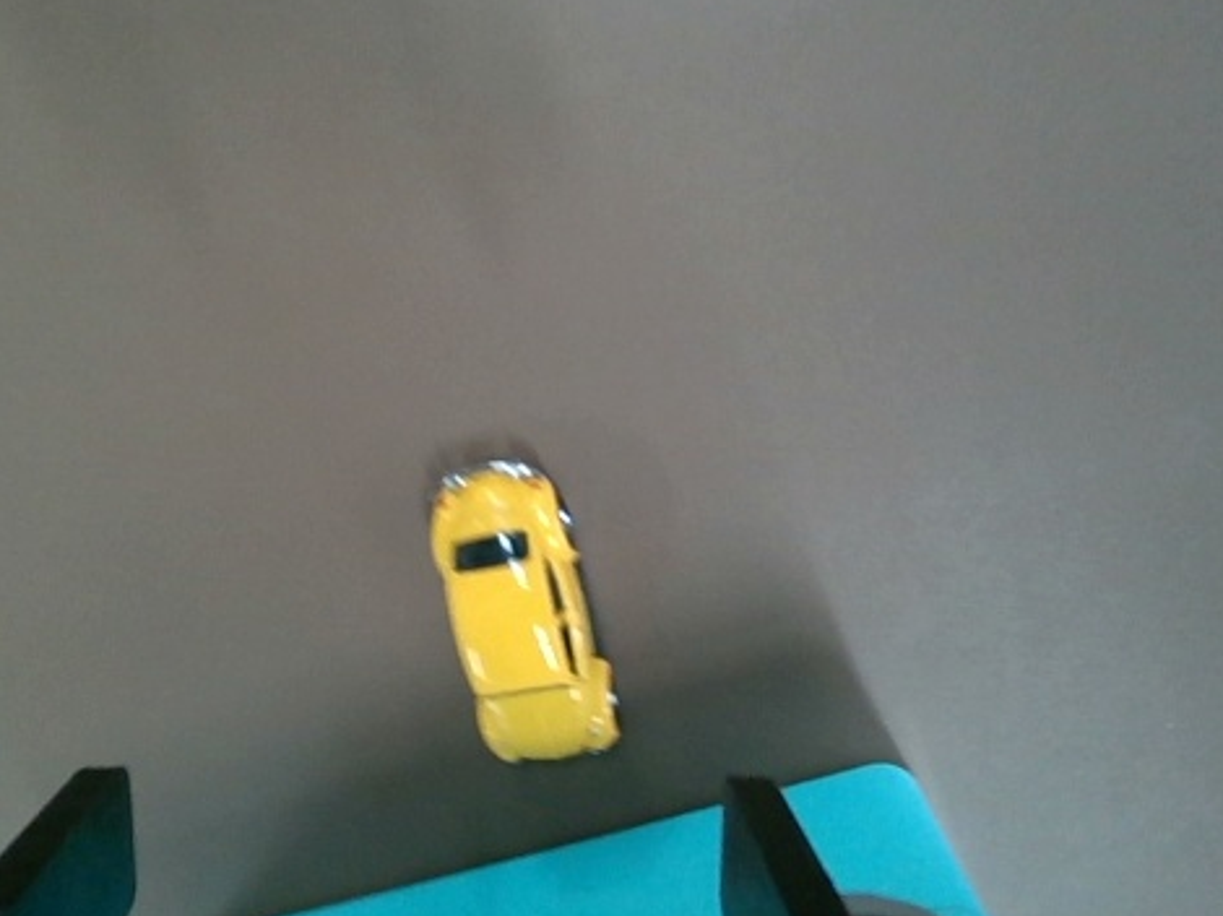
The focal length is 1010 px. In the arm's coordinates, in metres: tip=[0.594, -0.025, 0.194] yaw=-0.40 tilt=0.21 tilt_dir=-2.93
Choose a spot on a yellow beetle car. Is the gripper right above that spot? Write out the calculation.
Yellow beetle car: at (506, 555)
Going straight down, the gripper lands at: (563, 475)
Error right in the image ≈ -0.016 m
Error up in the image ≈ -0.019 m
Image right, in the arm's axes = (cos(yaw), sin(yaw)) = (cos(-0.40), sin(-0.40)) = (0.921, -0.389)
Image up, in the arm's axes = (-sin(yaw), cos(yaw)) = (0.389, 0.921)
Move = error right · image right + error up · image up = -0.016 · (0.921, -0.389) + (-0.019) · (0.389, 0.921) = (-0.022, -0.011) m
Target = tip + move = (0.594, -0.025) + (-0.022, -0.011) = (0.572, -0.036) m
Distance to move = √((-0.022)² + (-0.011)²) = 0.025 m
Lined up (within 0.02 m)? 0.025 ≥ 0.02, so no
